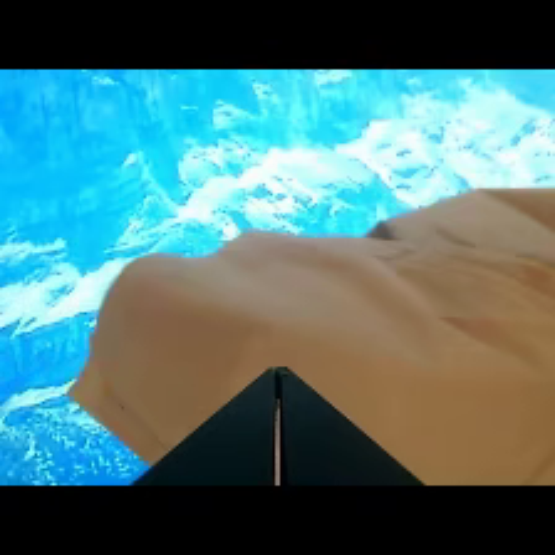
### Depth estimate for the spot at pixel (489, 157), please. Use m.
Approximately 0.376 meters.

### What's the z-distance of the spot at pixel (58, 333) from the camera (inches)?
I'd say 14.8 inches.

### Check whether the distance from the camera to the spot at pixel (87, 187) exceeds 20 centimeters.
Yes

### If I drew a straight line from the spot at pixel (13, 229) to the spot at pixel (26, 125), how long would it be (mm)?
Best guess: 69 millimeters.

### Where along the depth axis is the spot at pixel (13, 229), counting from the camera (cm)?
Roughly 38.1 centimeters.

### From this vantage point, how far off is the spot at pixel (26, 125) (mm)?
386 millimeters or so.

